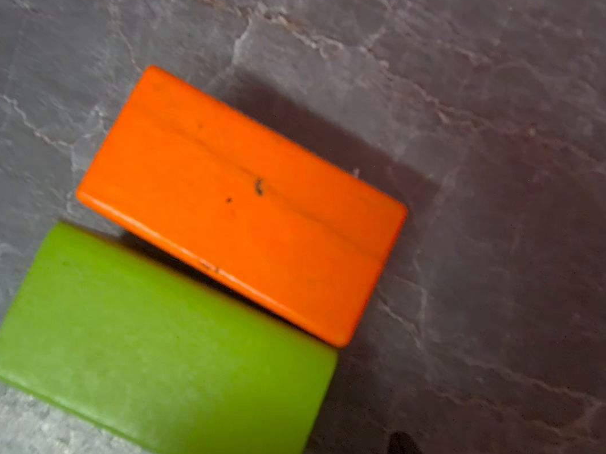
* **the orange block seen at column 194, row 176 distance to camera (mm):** 75
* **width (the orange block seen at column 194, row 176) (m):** 0.029
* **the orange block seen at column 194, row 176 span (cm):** 5.9
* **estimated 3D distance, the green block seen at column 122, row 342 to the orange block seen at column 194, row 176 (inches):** 1.3
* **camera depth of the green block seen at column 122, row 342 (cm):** 7.2
